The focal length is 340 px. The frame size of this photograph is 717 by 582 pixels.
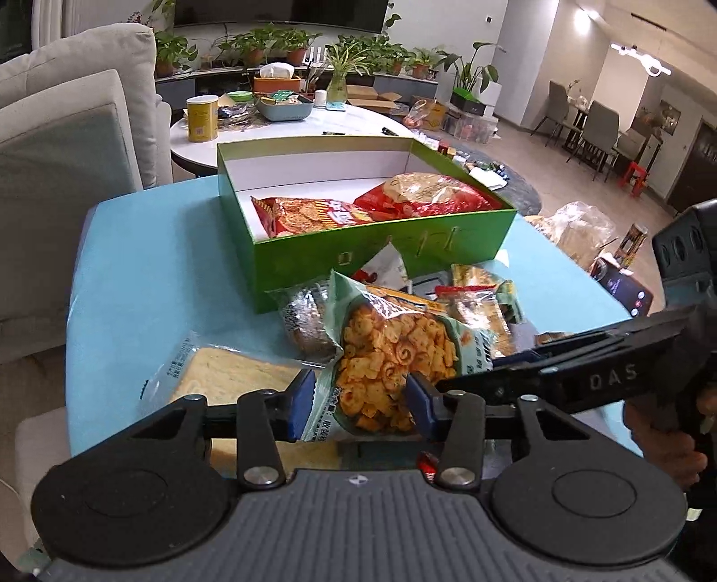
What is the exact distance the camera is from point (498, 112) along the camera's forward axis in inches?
147.85

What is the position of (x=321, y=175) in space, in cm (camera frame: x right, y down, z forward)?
(-4.9, -16.4, 41.9)

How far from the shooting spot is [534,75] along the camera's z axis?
3066 mm

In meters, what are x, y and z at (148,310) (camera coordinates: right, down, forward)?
(-0.172, 0.008, 0.237)

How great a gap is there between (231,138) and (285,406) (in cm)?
86.0

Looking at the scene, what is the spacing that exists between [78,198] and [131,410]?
342mm

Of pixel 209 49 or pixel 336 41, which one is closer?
pixel 209 49

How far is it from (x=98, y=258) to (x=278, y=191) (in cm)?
22.8

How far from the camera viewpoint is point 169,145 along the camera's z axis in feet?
2.138

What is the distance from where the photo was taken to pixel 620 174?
353.0cm

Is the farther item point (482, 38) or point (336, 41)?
point (482, 38)

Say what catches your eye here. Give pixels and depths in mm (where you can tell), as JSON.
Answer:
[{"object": "clear-wrapped flat cake", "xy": [229, 376]}, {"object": "red cracker bag", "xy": [309, 215], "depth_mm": 288}, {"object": "grey sofa", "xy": [58, 148]}, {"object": "white round table", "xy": [287, 130]}, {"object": "green box", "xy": [313, 263], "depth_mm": 245}, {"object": "blue desk", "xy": [148, 251], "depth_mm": 285}]

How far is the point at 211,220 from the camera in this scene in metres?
0.337

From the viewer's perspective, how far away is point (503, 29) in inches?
112.66

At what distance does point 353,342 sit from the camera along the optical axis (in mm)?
160

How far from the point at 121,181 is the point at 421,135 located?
1.004 m

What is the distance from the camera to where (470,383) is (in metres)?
0.142

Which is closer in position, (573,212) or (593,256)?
(593,256)
